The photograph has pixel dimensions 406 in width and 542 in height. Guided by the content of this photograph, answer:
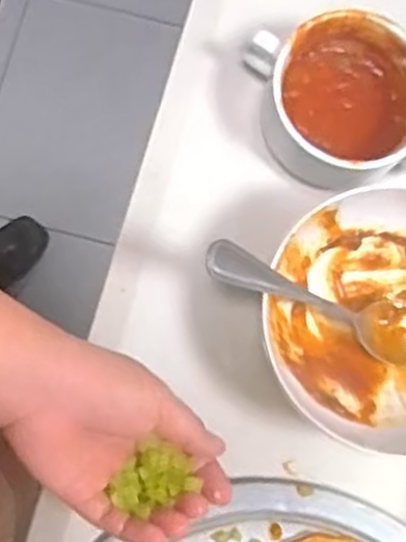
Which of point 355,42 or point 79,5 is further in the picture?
point 79,5

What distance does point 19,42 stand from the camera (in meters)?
1.414

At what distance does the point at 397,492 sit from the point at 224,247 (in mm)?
206

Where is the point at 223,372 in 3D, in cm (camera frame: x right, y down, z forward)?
(1.4, 6.7, 51.3)

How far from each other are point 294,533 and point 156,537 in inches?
4.30

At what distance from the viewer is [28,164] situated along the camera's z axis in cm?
135.5

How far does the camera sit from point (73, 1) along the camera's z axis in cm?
145.2

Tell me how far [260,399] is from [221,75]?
0.752ft

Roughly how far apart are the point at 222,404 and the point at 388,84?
0.248 meters

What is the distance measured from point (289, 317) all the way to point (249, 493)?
113 mm

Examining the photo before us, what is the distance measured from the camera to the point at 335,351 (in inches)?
20.25

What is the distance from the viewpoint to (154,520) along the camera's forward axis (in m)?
0.424

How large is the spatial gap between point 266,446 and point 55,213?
2.951 ft

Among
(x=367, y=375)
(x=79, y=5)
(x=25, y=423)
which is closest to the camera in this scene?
(x=25, y=423)

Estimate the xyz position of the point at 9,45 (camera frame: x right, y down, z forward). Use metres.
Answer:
(-0.348, -0.406, 1.411)

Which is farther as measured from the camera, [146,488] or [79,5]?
[79,5]

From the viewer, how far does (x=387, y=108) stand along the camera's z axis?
0.540 m

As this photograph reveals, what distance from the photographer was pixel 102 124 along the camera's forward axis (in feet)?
4.538

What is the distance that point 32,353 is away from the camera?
373 millimetres

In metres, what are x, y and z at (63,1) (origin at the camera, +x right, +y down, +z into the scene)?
(-0.256, -0.495, 1.446)

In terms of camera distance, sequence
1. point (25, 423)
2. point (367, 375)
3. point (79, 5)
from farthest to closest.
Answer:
point (79, 5) → point (367, 375) → point (25, 423)

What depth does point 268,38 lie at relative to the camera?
505 millimetres

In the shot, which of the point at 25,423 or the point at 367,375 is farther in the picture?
the point at 367,375
